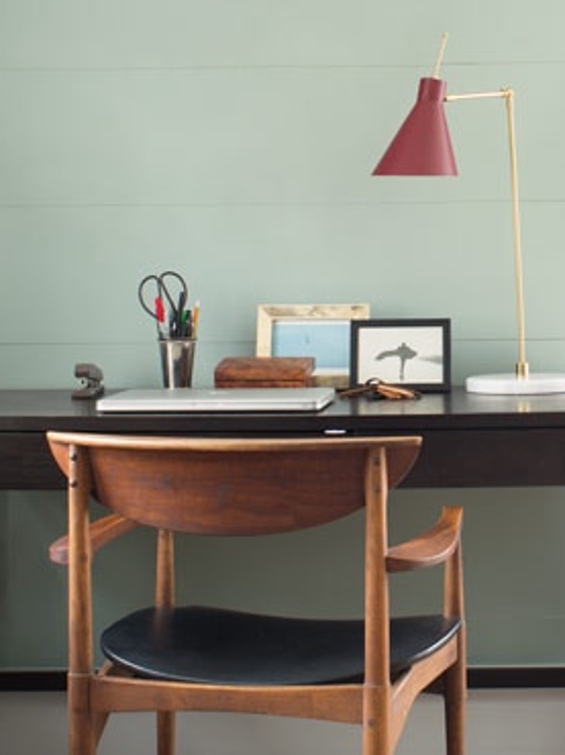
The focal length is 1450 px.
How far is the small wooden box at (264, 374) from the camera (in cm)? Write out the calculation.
Edges: (213, 371), (314, 371)
Actual size ~ 18.8 cm
Size in pixels = 314 - 213 = 101 px
Distance = focal length * actual size / size in pixels = 1450 * 18.8 / 101 = 269.9 cm
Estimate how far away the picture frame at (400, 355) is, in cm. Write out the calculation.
Edges: (349, 355), (450, 355)
Actual size ~ 19.4 cm
Size in pixels = 450 - 349 = 101 px
Distance = focal length * actual size / size in pixels = 1450 * 19.4 / 101 = 278.5 cm
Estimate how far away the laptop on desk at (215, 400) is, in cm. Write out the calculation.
Edges: (95, 401), (334, 400)
Actual size ~ 39.1 cm
Size in pixels = sqrt((334 - 95)**2 + (401 - 400)**2) = 239 px
Distance = focal length * actual size / size in pixels = 1450 * 39.1 / 239 = 237.2 cm
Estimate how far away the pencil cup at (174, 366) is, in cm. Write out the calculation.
Edges: (177, 339), (177, 388)
Actual size ~ 9.4 cm
Size in pixels = 388 - 339 = 49 px
Distance = focal length * actual size / size in pixels = 1450 * 9.4 / 49 = 278.2 cm
